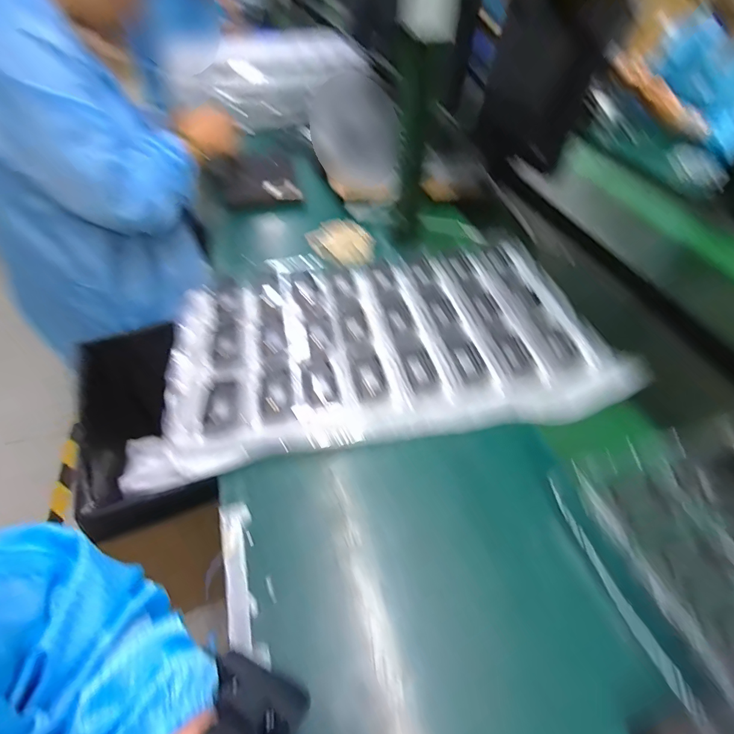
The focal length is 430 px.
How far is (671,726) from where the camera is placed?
0.300 meters

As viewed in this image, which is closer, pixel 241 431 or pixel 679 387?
pixel 241 431

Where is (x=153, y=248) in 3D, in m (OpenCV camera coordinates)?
(-0.396, -0.220, 0.795)

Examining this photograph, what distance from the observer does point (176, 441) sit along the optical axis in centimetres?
44.2

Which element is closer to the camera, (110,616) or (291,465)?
(110,616)

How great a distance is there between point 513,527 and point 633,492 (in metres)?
0.113

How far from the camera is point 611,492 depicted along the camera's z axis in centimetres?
39.3

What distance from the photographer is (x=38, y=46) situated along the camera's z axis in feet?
1.890

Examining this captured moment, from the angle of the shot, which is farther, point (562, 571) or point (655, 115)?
point (655, 115)

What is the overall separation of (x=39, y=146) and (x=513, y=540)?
0.772m

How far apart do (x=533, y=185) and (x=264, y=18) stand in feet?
3.974

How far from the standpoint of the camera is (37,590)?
256 mm

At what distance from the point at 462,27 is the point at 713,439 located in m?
0.911

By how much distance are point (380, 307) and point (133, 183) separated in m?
0.448

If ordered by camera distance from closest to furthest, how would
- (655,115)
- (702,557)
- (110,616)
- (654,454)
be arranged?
(110,616) < (702,557) < (654,454) < (655,115)

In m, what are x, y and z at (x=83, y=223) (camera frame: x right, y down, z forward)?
(-0.485, -0.245, 0.732)

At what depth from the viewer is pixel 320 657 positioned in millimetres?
362

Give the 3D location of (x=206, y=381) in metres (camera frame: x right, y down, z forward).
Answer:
(-0.185, 0.017, 0.492)

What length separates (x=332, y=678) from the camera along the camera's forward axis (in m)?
0.354

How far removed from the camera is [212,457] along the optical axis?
1.447ft

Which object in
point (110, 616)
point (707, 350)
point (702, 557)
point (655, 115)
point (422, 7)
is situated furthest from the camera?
point (655, 115)

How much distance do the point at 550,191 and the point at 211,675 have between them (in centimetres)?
98.3

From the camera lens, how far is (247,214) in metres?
0.837
